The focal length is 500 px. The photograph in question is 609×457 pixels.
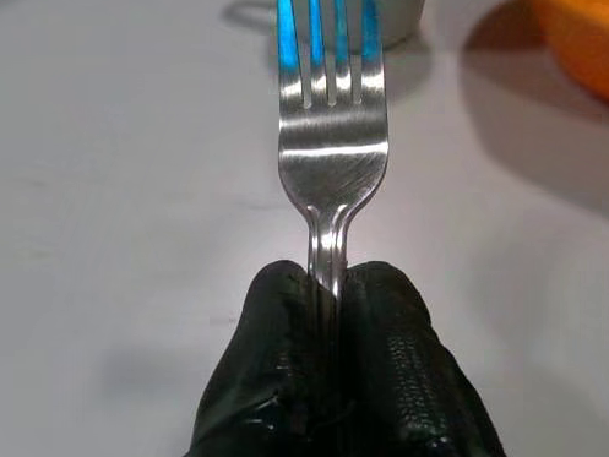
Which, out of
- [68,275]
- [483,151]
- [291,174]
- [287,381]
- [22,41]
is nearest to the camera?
[287,381]

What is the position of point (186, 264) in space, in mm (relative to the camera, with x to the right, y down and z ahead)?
(-42, 13, 176)

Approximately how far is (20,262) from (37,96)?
99mm

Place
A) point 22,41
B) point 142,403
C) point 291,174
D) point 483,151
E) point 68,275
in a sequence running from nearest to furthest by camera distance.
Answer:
point 291,174 < point 142,403 < point 68,275 < point 483,151 < point 22,41

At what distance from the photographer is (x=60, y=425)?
5.55 inches

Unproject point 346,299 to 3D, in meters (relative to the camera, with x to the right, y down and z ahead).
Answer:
(0.007, 0.013, 0.089)

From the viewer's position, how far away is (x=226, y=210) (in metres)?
0.192

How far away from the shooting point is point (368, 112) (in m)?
0.117

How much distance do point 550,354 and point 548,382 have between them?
0.033ft

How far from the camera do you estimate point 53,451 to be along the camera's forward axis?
0.136m

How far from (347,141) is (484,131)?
132mm

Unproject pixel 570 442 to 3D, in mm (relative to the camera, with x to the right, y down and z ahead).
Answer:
(76, 61, 141)

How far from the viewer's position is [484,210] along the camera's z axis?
196 millimetres

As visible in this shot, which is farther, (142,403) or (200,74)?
(200,74)

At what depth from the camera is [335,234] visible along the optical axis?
10.5 cm

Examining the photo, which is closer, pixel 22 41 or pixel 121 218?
pixel 121 218

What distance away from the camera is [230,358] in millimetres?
68

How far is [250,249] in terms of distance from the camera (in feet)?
0.592

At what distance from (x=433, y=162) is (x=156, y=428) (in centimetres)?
14.8

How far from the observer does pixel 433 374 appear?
0.064m

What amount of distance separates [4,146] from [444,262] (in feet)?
0.624

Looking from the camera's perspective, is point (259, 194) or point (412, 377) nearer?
point (412, 377)

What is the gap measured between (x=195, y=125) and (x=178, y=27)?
0.273 ft
